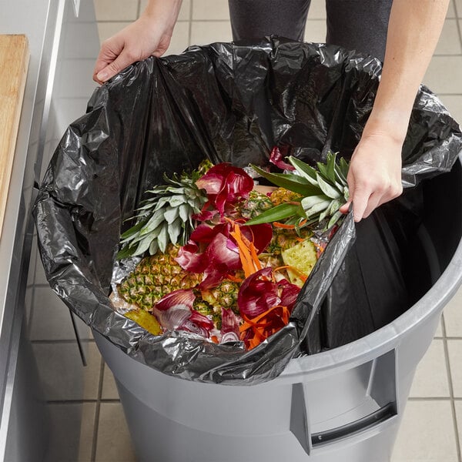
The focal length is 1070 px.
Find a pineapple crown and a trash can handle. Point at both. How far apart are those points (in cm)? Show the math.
Pineapple crown: pixel (311, 191), depth: about 147.9 cm
Trash can handle: pixel (355, 426), depth: about 133.4 cm
Difference across the image: about 30.1 cm
Depth difference = 147.9 - 133.4 = 14.5 cm
Distance = sqrt(difference across the image^2 + depth difference^2) = sqrt(30.1^2 + 14.5^2) = 33.4 cm
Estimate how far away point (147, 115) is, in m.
1.543
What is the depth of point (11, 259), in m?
1.299
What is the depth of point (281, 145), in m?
1.630
